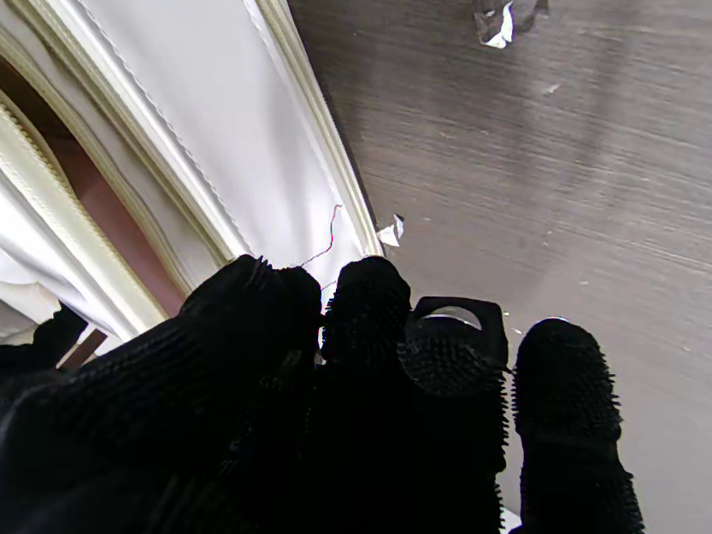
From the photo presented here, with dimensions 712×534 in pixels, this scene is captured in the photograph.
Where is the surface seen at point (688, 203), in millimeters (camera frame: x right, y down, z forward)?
(91, -17, 138)

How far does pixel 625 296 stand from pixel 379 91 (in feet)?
0.38

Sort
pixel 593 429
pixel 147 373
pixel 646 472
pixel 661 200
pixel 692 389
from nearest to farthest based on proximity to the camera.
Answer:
pixel 147 373 → pixel 593 429 → pixel 661 200 → pixel 692 389 → pixel 646 472

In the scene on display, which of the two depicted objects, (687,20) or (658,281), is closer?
(687,20)

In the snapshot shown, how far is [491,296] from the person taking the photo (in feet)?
0.73

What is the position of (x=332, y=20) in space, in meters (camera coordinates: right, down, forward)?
(-0.008, -0.081, 0.154)

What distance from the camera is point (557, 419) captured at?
0.10m

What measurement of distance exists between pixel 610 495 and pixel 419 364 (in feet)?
0.16

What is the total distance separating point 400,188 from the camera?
0.657ft

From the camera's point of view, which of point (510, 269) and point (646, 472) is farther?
point (646, 472)

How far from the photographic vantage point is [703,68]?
11.2cm

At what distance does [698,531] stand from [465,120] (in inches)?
11.41

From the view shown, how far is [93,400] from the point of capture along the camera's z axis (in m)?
0.06

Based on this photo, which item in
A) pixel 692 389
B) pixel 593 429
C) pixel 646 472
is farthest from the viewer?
pixel 646 472

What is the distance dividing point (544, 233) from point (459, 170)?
0.125 feet

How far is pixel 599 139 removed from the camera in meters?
0.14

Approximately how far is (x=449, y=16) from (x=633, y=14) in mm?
44

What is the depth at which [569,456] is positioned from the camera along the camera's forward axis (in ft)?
0.34

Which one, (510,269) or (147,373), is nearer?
(147,373)

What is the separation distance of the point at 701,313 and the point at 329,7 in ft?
0.52

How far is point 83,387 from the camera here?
0.06 metres

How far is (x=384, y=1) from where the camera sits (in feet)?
0.46

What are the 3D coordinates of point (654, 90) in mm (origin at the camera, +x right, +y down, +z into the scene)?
(72, -43, 121)
